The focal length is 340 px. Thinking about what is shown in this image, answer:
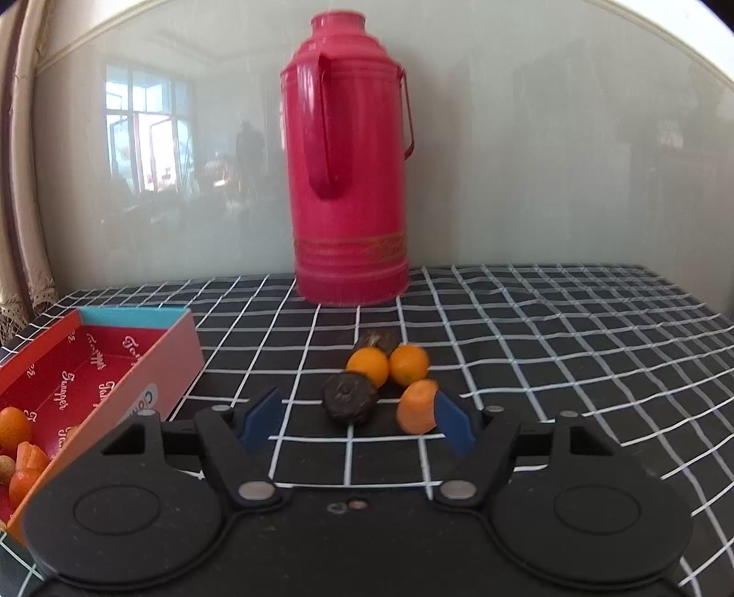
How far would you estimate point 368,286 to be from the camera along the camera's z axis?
1.251 ft

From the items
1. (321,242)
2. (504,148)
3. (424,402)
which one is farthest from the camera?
(504,148)

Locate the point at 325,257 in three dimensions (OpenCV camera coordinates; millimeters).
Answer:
(-38, -60, 373)

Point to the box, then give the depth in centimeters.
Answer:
(161, 368), 21.5 centimeters

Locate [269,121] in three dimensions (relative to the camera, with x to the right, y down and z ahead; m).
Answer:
(-0.131, -0.278, 0.430)

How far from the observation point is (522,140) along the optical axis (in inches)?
16.98

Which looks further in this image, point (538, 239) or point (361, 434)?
point (538, 239)

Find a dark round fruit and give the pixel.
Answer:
(349, 404)

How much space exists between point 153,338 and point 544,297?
436 millimetres

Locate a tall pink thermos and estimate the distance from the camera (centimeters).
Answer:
(351, 184), 33.3 centimeters

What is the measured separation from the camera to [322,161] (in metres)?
0.299

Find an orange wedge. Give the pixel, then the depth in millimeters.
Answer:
(415, 409), 198 millimeters

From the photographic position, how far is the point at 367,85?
0.291m

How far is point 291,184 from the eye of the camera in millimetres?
369

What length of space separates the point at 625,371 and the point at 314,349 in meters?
0.291

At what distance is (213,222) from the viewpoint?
0.489 meters

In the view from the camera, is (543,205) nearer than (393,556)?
No

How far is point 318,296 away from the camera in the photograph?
15.57 inches

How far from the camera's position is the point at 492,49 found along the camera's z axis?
0.372 m

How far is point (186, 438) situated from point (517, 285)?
430 mm

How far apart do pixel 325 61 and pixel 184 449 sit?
12.85 inches
